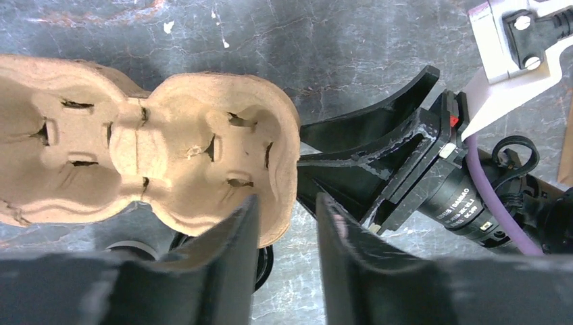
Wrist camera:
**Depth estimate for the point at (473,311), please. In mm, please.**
30 millimetres or so.

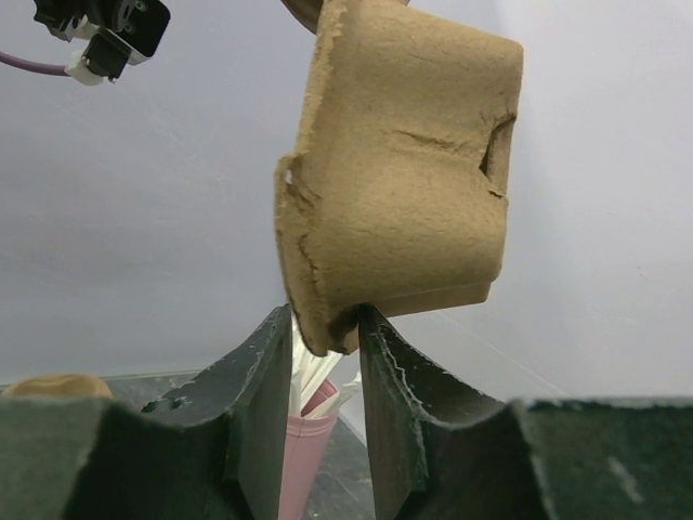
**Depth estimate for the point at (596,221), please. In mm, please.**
528 millimetres or so.

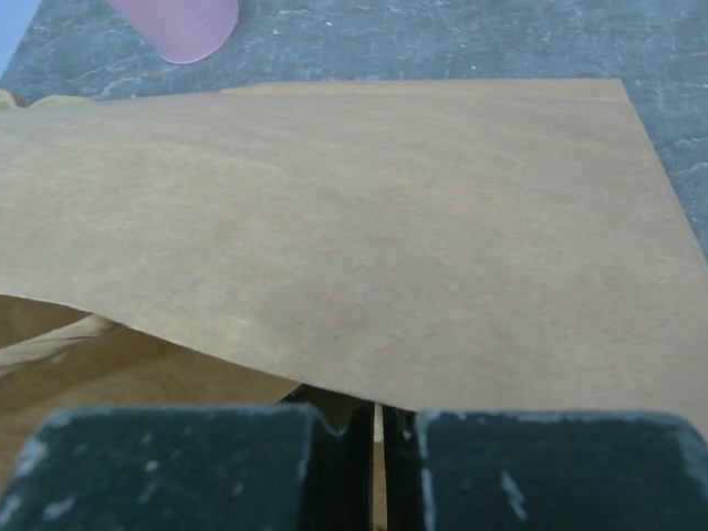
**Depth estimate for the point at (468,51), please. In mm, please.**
423 millimetres or so.

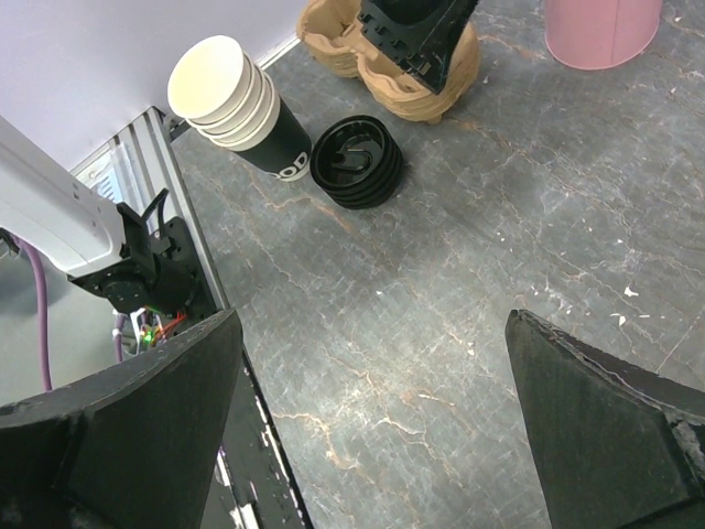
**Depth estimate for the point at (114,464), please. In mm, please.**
80 millimetres or so.

